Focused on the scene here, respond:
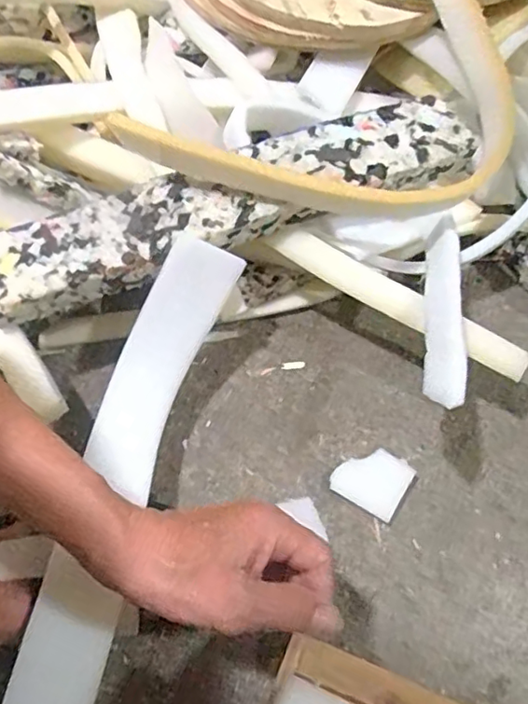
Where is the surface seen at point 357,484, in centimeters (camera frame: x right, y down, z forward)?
(7.7, 10.9, 48.9)

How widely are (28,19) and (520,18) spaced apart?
51.0 centimetres

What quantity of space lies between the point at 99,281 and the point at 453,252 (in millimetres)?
297

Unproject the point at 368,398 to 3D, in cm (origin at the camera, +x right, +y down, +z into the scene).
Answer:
(9.4, 4.2, 53.0)

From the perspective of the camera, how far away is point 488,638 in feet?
1.443

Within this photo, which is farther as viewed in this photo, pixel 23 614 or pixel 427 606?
pixel 427 606

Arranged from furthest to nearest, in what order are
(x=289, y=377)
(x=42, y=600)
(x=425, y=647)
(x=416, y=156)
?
(x=289, y=377), (x=416, y=156), (x=425, y=647), (x=42, y=600)

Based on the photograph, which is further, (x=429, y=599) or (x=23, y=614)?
(x=429, y=599)

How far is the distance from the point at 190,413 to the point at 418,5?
17.08 inches

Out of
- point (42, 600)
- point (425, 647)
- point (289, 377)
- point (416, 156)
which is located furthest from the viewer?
point (289, 377)

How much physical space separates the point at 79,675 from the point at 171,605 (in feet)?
0.428

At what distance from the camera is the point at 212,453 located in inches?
20.45

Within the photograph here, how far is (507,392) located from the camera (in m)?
0.523

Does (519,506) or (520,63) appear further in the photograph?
(520,63)

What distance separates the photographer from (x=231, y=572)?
0.312 meters

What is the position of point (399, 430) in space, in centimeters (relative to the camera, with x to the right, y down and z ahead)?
(11.9, 6.8, 51.5)

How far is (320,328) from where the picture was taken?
0.566m

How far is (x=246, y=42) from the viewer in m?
0.576

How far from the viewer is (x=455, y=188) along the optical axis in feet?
1.492

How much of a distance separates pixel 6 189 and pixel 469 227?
430mm

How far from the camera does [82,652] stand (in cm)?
38.5

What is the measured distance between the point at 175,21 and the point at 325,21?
0.519 feet

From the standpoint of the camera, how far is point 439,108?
52.4 cm
